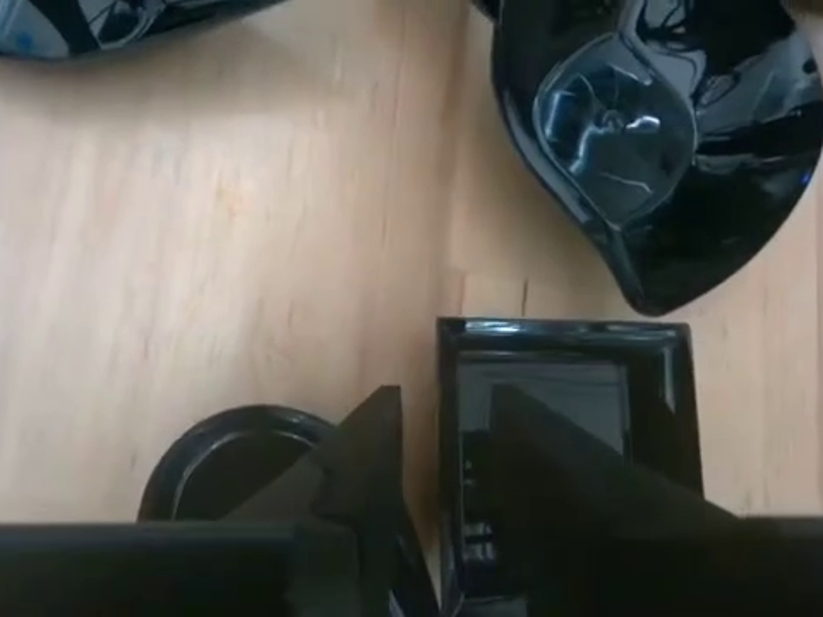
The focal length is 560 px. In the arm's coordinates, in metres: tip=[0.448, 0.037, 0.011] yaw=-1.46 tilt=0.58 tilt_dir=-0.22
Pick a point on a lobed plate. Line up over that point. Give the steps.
Lobed plate: pixel (652, 120)
Spot straight below the gripper: (451, 407)
Offset right in the picture: about 0.049 m
Offset up in the picture: about 0.066 m
Picture right, in the arm's axes = (cos(yaw), sin(yaw)) = (cos(-1.46), sin(-1.46)) = (0.111, -0.994)
Picture up, in the arm's axes = (-sin(yaw), cos(yaw)) = (0.994, 0.111)
Move = offset right * picture right + offset up * picture up = 0.049 * (0.111, -0.994) + 0.066 * (0.994, 0.111) = (0.071, -0.041) m
New position = tip + move = (0.448, 0.037) + (0.071, -0.041) = (0.519, -0.004) m
Distance to move = sqrt(0.071^2 + (-0.041)^2) = 0.082 m
Lined up to begin with (within 0.02 m)? 0.082 >= 0.02, so no
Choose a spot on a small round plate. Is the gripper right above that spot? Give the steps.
Small round plate: pixel (223, 453)
Spot straight below the gripper: (451, 407)
Offset right in the picture: about -0.043 m
Offset up in the picture: about -0.009 m
Picture right, in the arm's axes = (cos(yaw), sin(yaw)) = (cos(-1.46), sin(-1.46)) = (0.111, -0.994)
Picture up, in the arm's axes = (-sin(yaw), cos(yaw)) = (0.994, 0.111)
Move = offset right * picture right + offset up * picture up = -0.043 * (0.111, -0.994) + (-0.009) * (0.994, 0.111) = (-0.014, 0.042) m
New position = tip + move = (0.448, 0.037) + (-0.014, 0.042) = (0.434, 0.079) m
Distance to move = sqrt((-0.014)^2 + 0.042^2) = 0.044 m
Lined up (within 0.02 m)? 0.044 >= 0.02, so no
